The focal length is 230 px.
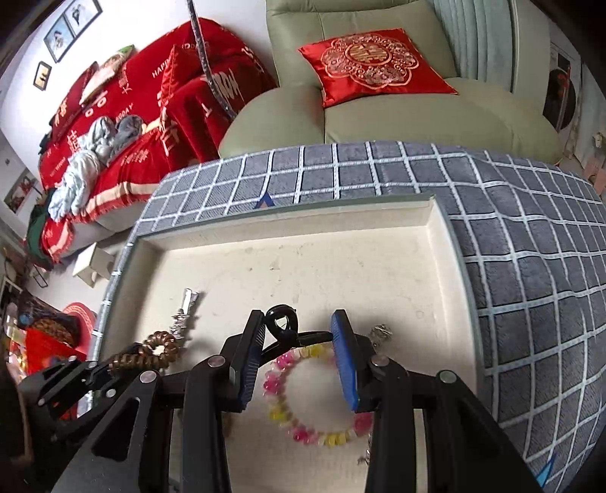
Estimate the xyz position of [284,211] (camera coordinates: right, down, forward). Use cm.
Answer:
(-0.9, -3.6, 17.6)

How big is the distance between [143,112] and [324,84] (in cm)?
113.3

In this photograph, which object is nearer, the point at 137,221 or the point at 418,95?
the point at 137,221

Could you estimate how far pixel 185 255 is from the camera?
221 millimetres

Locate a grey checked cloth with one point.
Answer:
(530, 265)

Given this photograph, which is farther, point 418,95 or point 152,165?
point 152,165

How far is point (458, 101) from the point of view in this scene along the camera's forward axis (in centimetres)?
40.3

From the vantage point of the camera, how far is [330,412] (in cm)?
11.9

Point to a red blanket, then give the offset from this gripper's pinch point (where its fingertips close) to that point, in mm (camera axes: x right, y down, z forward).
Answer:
[151, 113], offset (-856, -893, 845)

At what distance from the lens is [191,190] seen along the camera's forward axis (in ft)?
0.95

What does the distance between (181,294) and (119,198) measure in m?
0.97

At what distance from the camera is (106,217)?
93.3 centimetres

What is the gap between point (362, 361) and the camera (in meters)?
0.08

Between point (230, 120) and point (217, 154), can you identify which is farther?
point (217, 154)

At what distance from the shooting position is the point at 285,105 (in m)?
0.52

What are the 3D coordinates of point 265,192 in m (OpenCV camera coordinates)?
(-0.034, -0.073, 0.244)

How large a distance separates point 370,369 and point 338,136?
482 millimetres

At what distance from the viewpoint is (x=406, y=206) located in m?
0.15

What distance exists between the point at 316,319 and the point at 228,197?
0.18m
